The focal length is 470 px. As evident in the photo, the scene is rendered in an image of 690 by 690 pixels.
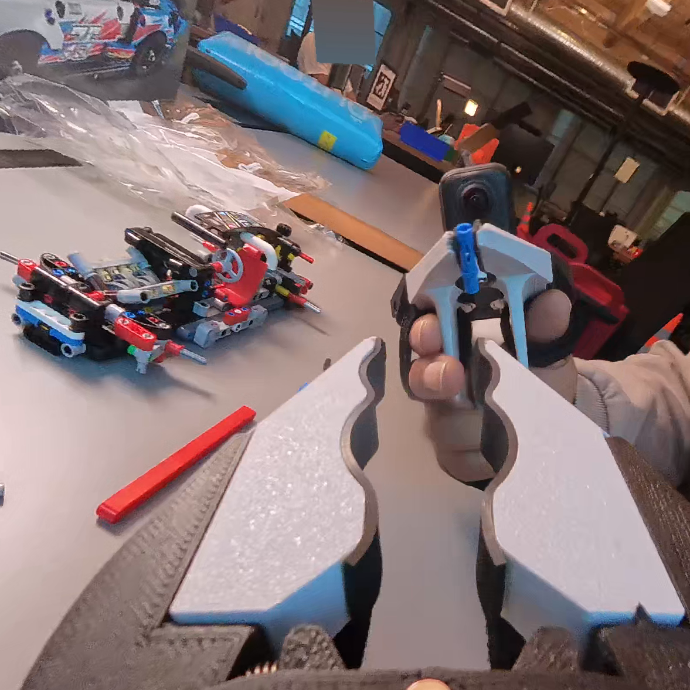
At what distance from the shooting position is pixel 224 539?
7.5cm

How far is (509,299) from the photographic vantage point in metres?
0.175

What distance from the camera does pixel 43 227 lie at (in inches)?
16.13

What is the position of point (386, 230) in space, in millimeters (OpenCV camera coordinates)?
(71, -162, 716)

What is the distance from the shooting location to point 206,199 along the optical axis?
475 mm

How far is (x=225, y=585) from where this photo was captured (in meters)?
0.068

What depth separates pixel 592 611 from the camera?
0.055 metres

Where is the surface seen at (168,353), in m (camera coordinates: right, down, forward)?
(-0.104, 0.009, 0.322)

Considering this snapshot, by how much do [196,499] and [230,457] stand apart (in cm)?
1.1

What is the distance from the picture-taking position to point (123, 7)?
0.571m

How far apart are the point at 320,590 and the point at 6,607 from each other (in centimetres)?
15.9

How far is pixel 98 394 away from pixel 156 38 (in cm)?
50.5

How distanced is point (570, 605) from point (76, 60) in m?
0.658

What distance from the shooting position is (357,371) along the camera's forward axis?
0.116 metres

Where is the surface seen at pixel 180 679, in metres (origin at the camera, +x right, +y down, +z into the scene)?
(-0.019, 0.040, 0.057)

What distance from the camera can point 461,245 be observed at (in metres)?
0.145
